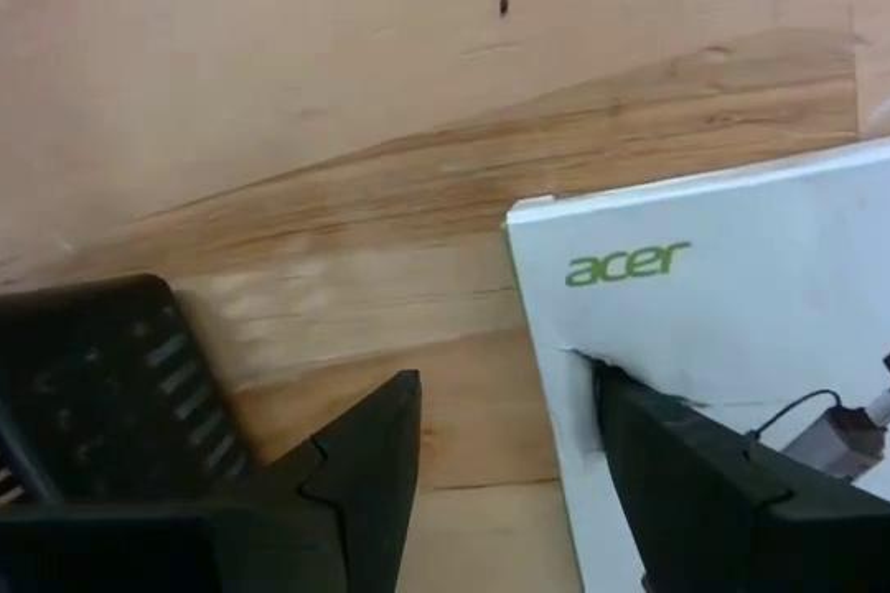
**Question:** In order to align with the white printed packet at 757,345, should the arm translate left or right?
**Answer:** Easy: right.

